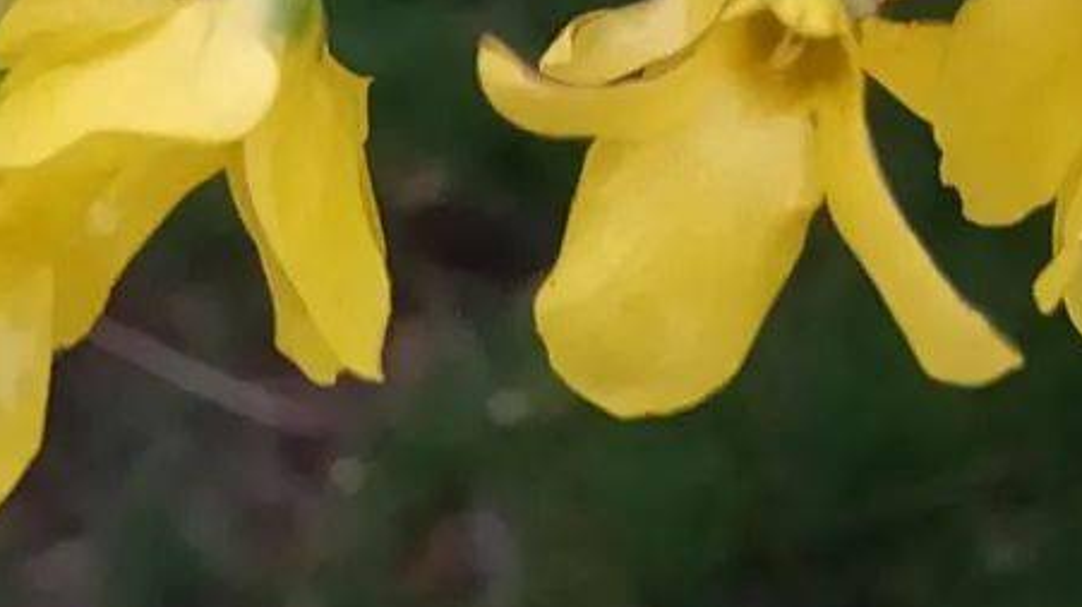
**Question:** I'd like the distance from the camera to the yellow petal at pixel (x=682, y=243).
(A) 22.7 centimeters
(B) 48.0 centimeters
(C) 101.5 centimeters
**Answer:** A

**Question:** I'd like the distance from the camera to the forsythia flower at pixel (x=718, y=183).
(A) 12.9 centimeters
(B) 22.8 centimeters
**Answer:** B

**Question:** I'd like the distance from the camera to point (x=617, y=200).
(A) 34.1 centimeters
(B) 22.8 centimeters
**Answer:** B

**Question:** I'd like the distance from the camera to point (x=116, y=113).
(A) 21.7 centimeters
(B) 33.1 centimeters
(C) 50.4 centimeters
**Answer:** A

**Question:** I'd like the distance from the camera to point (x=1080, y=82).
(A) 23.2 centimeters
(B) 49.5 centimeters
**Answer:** A

